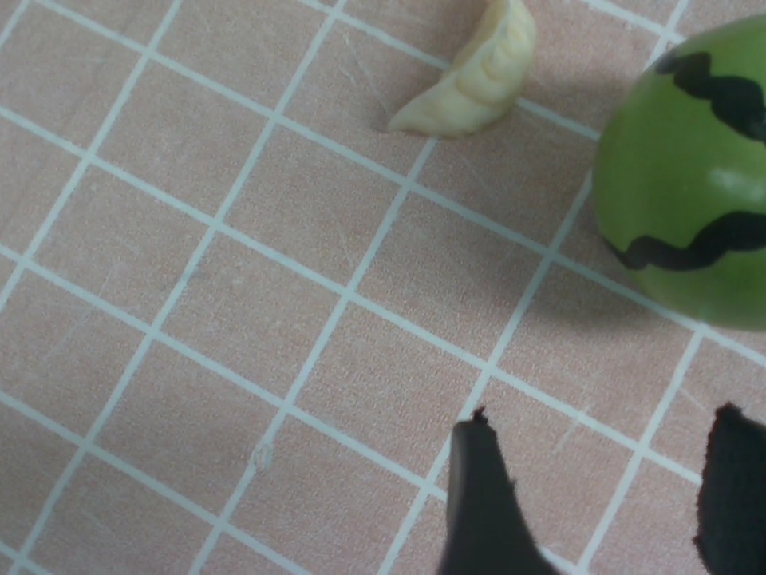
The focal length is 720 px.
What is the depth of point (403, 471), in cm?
21.4
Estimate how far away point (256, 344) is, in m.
0.223
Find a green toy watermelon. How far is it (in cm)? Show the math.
Location: (701, 166)
Edges: (701, 33), (701, 320)
Span in pixels = 320 - 33 = 287 px
Physical span ≈ 6.7 cm
Depth = focal length * physical span / span in pixels = 720 * 6.7 / 287 = 16.8 cm
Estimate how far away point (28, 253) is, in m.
0.234
